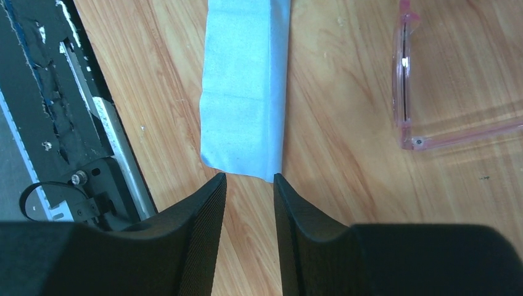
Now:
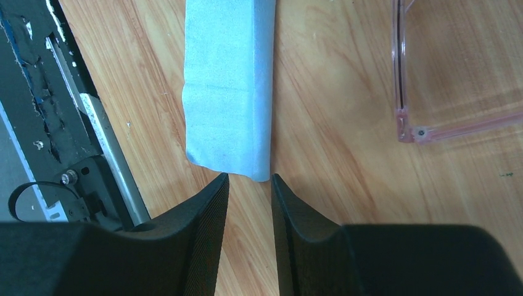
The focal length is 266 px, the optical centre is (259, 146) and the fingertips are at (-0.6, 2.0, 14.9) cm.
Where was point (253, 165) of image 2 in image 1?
[266, 168]
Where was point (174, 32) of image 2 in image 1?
[194, 44]
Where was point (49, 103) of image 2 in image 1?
[59, 105]
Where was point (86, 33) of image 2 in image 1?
[104, 40]
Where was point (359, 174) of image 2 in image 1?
[362, 176]
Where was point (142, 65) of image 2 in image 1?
[159, 73]
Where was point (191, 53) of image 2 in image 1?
[210, 64]
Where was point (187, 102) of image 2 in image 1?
[204, 108]
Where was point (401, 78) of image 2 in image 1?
[405, 95]
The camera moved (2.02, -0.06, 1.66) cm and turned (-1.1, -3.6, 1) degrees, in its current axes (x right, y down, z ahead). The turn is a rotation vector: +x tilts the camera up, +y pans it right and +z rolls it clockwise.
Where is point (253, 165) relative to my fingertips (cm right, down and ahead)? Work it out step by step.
Match in image 1: (266, 168)
Lens distortion: small
Without the rotation = (266, 168) rotated by (1.1, 3.6, -1) degrees = (283, 163)
Disparity in x = 283 − 253 = 30 px
Pixels from centre = 283 − 259 = 24 px
Depth = (focal length × move right − pixels from centre × move ahead) ÷ disparity = (266 × 2.02 − 24 × 1.66) ÷ 30 = (537.32 − 39.84) ÷ 30 = 497.48 ÷ 30 = 16.6 cm
Right of the camera = (x − centre x) × depth ÷ focal length = (253 − 259) × 16.6 ÷ 266 = -0.4 cm
Down from the camera = (y − centre y) × depth ÷ focal length = (165 − 146) × 16.6 ÷ 266 = 1.2 cm
From the fingertips = (right, down, depth) − fingertips = (-0.4, 1.2, 16.6) − (-0.6, 2.0, 14.9) = (0.2, -0.8, 1.7) cm
If I closed now, would that point be between the fingertips? no
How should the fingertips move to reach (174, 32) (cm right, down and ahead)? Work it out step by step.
Match in image 1: (194, 44)
Lens distortion: small
Without the rotation = (194, 44) rotated by (1.1, 3.6, -1) degrees = (209, 41)
Disparity in x = 209 − 174 = 35 px
Pixels from centre = 209 − 259 = -50 px
Depth = (focal length × move right − pixels from centre × move ahead) ÷ disparity = (266 × 2.02 − (-50) × 1.66) ÷ 35 = (537.32 − (-83)) ÷ 35 = 620.32 ÷ 35 = 17.7 cm
Right of the camera = (x − centre x) × depth ÷ focal length = (174 − 259) × 17.7 ÷ 266 = -5.7 cm
Down from the camera = (y − centre y) × depth ÷ focal length = (32 − 146) × 17.7 ÷ 266 = -7.6 cm
From the fingertips = (right, down, depth) − fingertips = (-5.7, -7.6, 17.7) − (-0.6, 2.0, 14.9) = (-5.1, -9.6, 2.8) cm
If I closed now, would that point be between the fingertips? no
